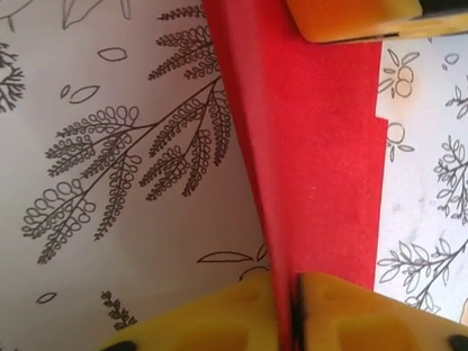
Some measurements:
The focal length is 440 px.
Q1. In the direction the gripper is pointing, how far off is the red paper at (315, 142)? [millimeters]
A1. 25 millimeters.

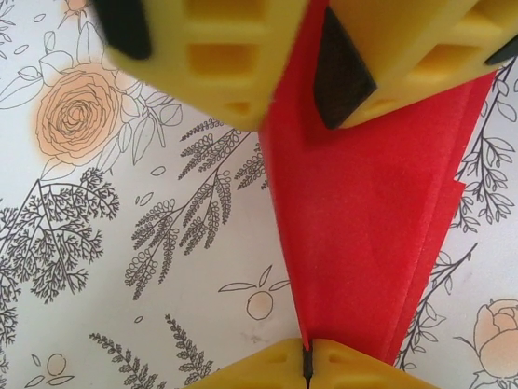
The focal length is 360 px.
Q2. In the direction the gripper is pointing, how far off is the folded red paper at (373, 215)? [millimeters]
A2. 23 millimeters.

